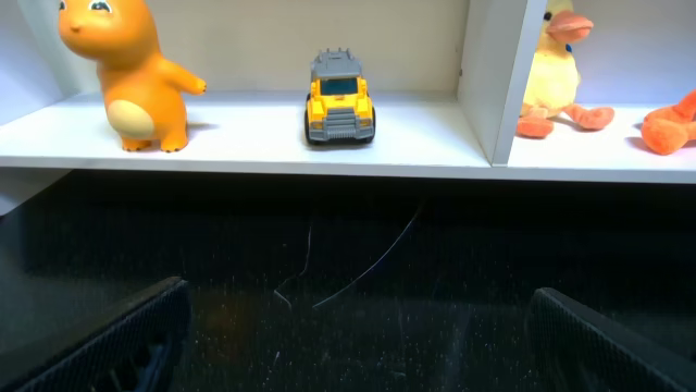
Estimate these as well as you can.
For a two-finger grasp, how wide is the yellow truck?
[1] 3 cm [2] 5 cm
[2] 5 cm
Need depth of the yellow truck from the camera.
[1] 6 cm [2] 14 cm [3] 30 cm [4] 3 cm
[3] 30 cm
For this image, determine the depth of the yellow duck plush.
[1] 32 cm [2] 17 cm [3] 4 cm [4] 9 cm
[1] 32 cm
